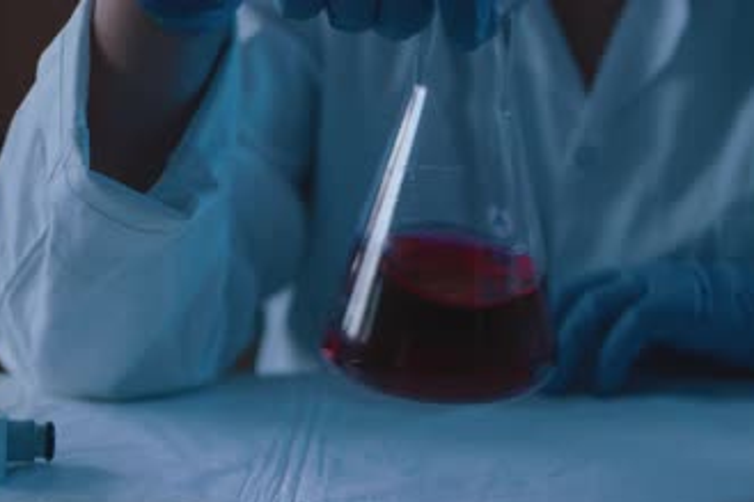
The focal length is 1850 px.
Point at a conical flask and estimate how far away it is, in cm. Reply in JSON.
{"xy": [450, 246], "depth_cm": 77.4}
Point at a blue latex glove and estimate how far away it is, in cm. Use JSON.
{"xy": [739, 322], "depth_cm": 103.7}
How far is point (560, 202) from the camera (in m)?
1.176
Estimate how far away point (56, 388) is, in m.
0.949
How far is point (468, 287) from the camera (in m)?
0.761
